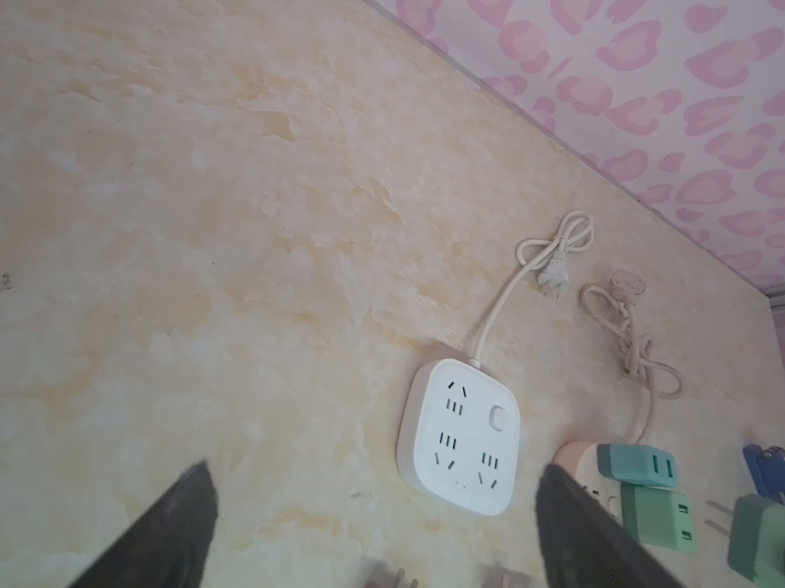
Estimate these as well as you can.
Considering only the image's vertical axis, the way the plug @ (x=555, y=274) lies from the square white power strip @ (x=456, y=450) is up.
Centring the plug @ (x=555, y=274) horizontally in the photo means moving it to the left.
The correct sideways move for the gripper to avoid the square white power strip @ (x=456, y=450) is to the left.
